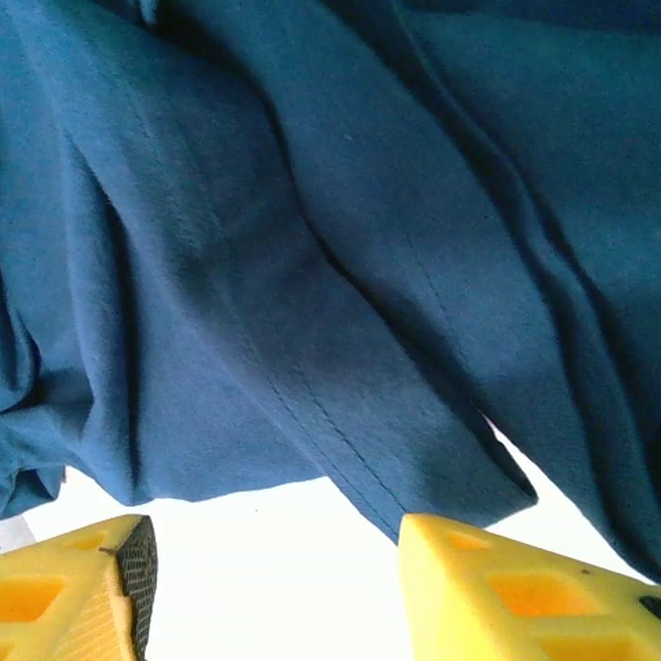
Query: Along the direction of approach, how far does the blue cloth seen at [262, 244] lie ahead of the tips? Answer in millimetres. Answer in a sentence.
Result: The approach-axis offset between the TCP and the blue cloth is 44mm.
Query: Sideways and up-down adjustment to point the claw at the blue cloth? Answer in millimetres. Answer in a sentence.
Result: Lining the jaws up with the blue cloth requires a translation of 3mm left and 40mm up.
